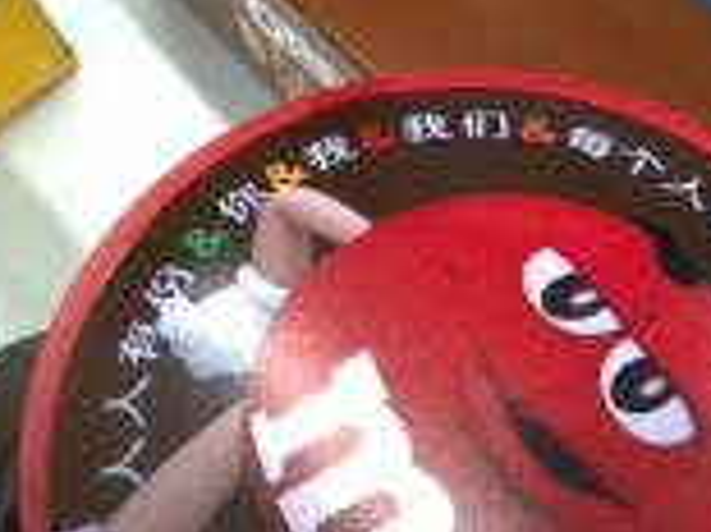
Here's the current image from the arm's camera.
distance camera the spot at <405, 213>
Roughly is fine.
8 cm
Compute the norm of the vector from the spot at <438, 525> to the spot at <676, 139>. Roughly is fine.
4 cm
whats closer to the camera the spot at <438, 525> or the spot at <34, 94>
The spot at <438, 525>
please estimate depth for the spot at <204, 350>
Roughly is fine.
8 cm
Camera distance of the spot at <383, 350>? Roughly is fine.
8 cm
